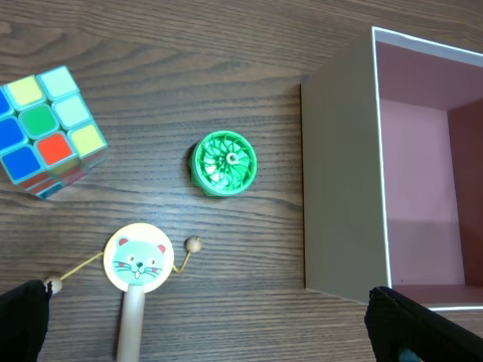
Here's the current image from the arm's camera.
> Suppose the colour cube at x=41, y=130 gets carried past the green wheel to its far side. Would it go right or left across the image? Answer in JSON.
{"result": "right"}
> If this photo were flipped left-to-right, would the green wheel appear to the right or left of the colour cube at x=41, y=130? Answer in JSON.
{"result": "left"}
